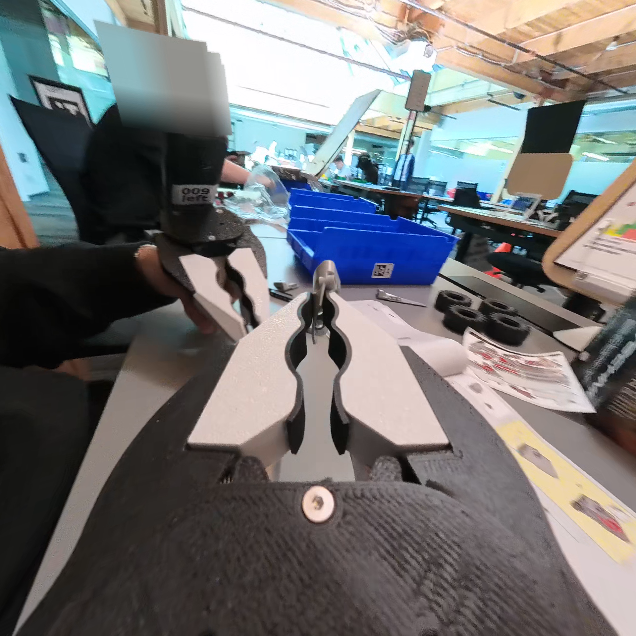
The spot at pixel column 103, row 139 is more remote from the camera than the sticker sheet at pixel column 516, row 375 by 565 mm.
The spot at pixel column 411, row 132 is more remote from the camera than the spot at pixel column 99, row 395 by 3678 mm.
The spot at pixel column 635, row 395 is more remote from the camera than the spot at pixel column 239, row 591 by 192 mm.
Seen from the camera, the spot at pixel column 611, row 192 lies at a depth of 378 mm.
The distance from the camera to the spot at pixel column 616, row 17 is 3950 mm.
